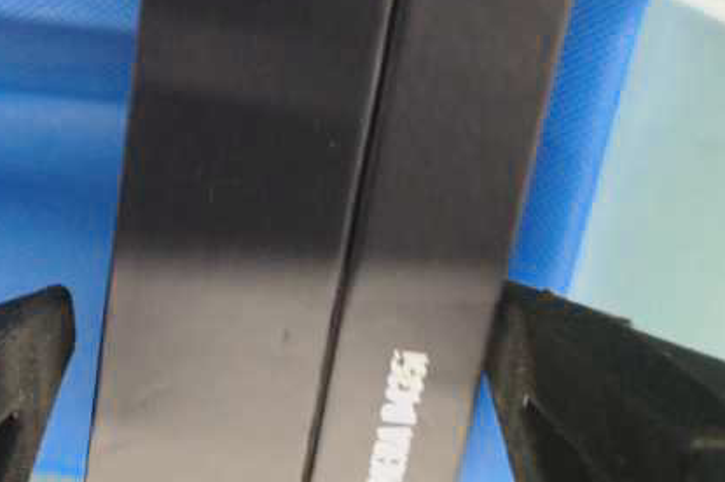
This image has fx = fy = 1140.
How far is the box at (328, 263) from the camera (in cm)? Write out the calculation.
Actual size ≈ 5.1 cm
Edge pixels: (116, 238), (503, 285)
Size in the image = √((503 − 116)² + (285 − 238)²) = 390 px
Depth = focal length × actual size ÷ size in the image = 1140 × 5.1 ÷ 390 = 14.9 cm
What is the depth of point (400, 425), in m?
0.16
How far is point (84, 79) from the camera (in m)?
0.23
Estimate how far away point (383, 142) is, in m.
0.14
